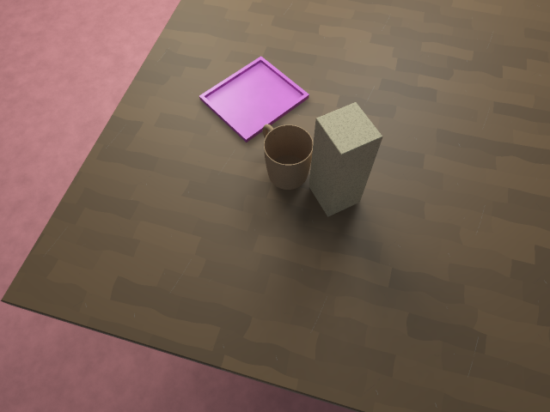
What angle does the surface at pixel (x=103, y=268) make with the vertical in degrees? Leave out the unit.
90
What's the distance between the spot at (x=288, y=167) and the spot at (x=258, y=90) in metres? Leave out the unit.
0.264
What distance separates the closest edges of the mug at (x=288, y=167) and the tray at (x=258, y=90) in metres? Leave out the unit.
0.040
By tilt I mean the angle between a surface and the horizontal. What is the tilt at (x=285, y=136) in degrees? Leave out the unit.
88
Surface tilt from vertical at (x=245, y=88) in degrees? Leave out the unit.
90
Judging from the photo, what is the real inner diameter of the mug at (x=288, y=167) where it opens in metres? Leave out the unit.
0.081
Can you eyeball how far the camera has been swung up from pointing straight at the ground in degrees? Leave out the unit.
28
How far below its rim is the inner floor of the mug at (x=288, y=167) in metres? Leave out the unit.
0.084
